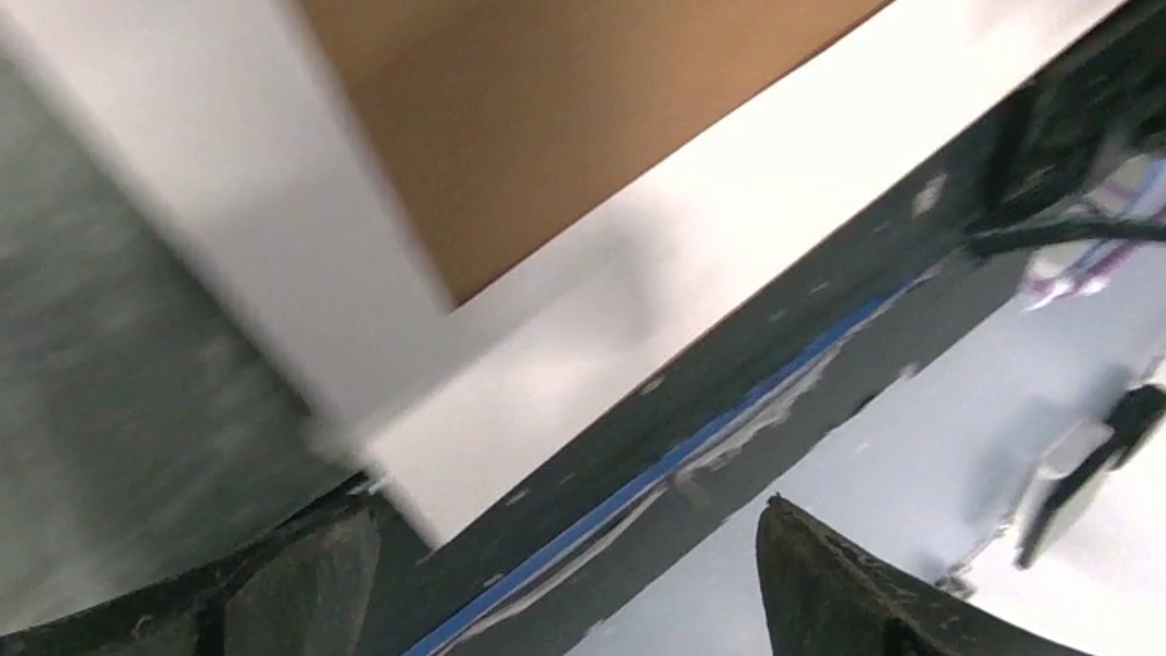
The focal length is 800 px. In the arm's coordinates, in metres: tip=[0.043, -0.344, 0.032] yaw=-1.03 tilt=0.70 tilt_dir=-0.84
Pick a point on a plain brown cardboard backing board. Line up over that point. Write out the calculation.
Plain brown cardboard backing board: at (535, 78)
Spot straight below the gripper: (490, 442)
Offset right in the image ≈ 0.013 m
Offset up in the image ≈ 0.070 m
Image right, in the arm's axes = (cos(yaw), sin(yaw)) = (cos(-1.03), sin(-1.03)) = (0.515, -0.857)
Image up, in the arm's axes = (-sin(yaw), cos(yaw)) = (0.857, 0.515)
Move = offset right · image right + offset up · image up = 0.013 · (0.515, -0.857) + 0.070 · (0.857, 0.515) = (0.067, 0.025) m
New position = tip + move = (0.043, -0.344) + (0.067, 0.025) = (0.110, -0.319) m
Length of the move = √(0.067² + 0.025²) = 0.072 m
Lined up before the move (within 0.02 m)? 0.072 ≥ 0.02, so no
